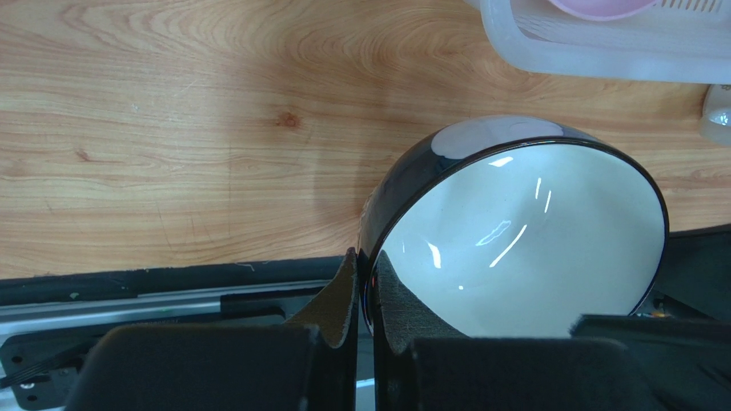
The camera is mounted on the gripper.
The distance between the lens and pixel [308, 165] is 28.1 centimeters.
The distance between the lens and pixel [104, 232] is 25.7 centimeters.
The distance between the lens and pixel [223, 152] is 25.8 centimeters.
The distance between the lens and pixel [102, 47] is 21.3 centimeters.
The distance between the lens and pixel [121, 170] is 24.3 centimeters.
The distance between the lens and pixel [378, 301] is 9.3 centimeters.
